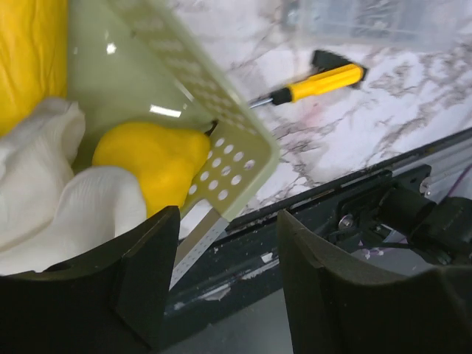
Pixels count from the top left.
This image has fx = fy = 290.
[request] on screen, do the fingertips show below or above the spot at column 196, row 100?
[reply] below
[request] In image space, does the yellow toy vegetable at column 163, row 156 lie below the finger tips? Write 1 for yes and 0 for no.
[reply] 0
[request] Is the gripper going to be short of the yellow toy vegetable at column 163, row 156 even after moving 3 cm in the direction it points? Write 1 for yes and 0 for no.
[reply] 1
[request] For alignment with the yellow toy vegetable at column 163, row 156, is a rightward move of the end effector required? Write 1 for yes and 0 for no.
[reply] 0
